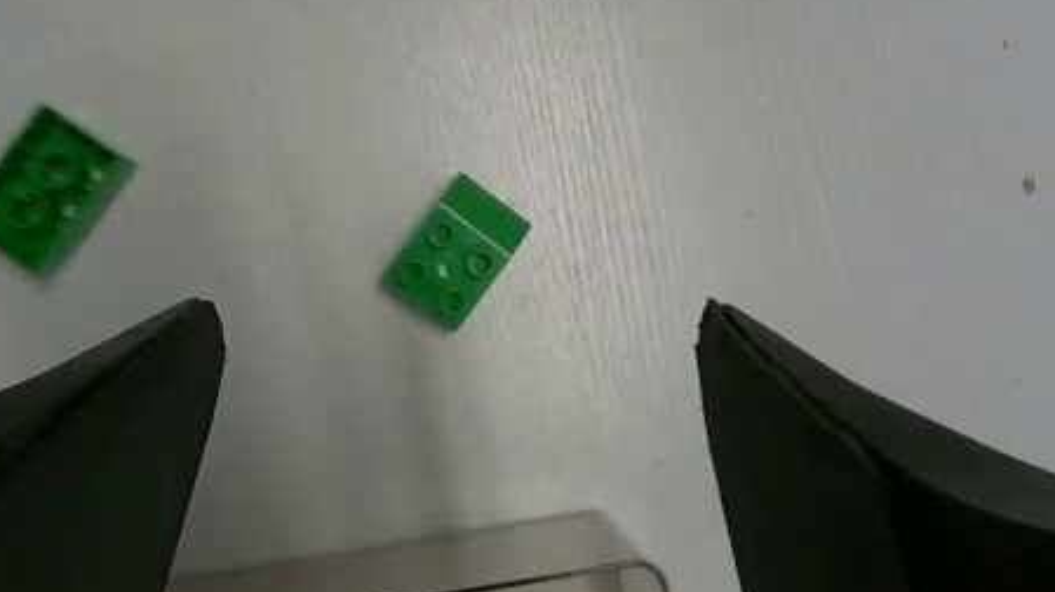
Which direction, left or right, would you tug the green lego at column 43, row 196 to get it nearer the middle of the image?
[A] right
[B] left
A
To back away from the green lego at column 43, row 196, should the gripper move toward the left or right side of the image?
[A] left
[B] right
B
